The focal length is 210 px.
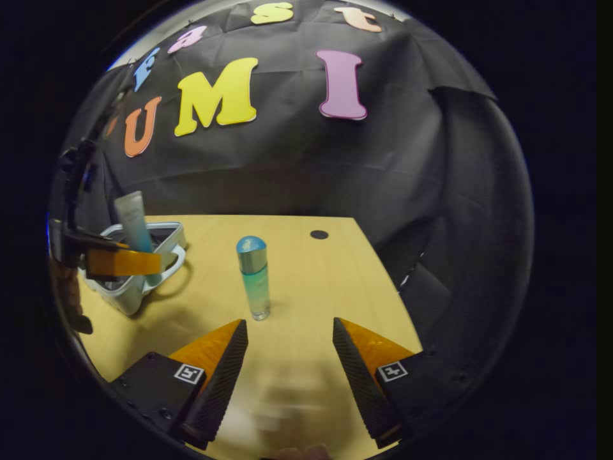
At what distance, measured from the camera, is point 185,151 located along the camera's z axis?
662 mm

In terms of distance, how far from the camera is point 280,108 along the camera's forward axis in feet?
1.987

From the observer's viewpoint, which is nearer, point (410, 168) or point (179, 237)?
point (179, 237)

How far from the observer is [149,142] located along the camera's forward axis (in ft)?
1.945

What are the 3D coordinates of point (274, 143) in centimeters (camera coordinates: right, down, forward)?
(-10.1, -34.2, 66.4)

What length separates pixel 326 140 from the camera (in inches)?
26.24

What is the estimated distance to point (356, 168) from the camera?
0.717 metres

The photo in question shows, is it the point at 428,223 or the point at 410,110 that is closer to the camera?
the point at 410,110

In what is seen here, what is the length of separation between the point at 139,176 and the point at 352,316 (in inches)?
36.76

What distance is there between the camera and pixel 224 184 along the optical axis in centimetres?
73.2

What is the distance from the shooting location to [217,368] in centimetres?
7.1

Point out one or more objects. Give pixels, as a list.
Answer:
- suitcase (136, 281)

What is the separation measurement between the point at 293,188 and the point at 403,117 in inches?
21.44

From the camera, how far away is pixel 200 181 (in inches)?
28.36

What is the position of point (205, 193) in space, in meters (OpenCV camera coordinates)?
(-0.388, -0.172, 0.745)

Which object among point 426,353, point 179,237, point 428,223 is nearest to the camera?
point 426,353

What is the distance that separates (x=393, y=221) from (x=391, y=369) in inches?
32.64

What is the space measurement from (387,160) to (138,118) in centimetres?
100.2
